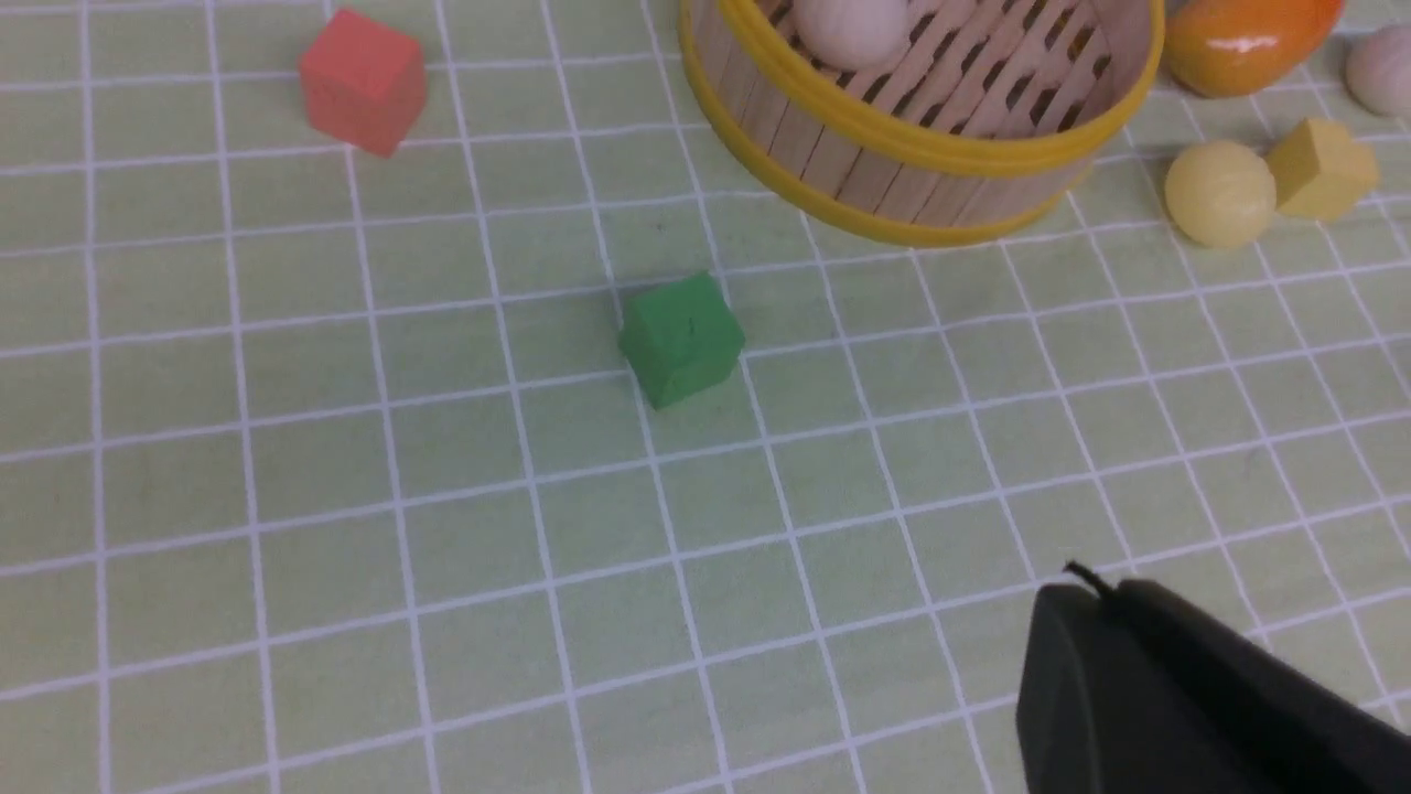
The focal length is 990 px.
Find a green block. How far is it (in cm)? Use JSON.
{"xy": [684, 334], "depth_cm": 38.2}
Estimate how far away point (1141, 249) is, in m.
0.51
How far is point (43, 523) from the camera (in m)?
0.33
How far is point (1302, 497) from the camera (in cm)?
46.3
